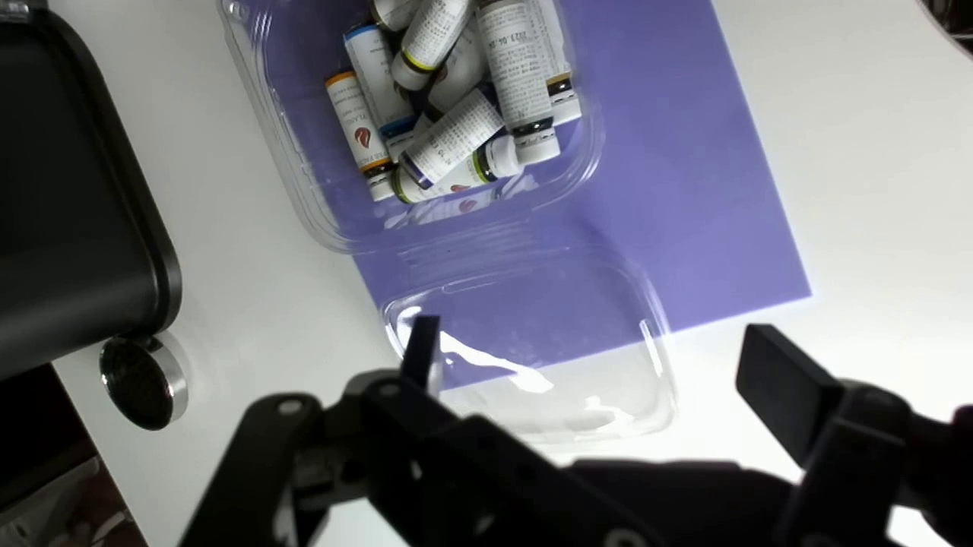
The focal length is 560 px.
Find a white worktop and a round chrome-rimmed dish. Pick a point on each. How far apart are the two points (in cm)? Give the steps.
White worktop: at (242, 282), depth ≈ 45.5 cm
Round chrome-rimmed dish: at (140, 384), depth ≈ 50.1 cm
Offset in the image plane ≈ 14.5 cm
Depth offset = 50.1 - 45.5 = 4.6 cm
Straight-line distance = sqrt(offset in the image plane^2 + depth offset^2) = sqrt(14.5^2 + 4.6^2) = 15.2 cm
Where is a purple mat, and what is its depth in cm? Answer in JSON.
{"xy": [700, 197], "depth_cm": 29.3}
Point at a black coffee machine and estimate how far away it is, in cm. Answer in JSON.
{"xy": [68, 197], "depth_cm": 42.1}
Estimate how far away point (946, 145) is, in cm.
24.6
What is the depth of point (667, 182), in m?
0.30
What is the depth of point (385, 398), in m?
0.11
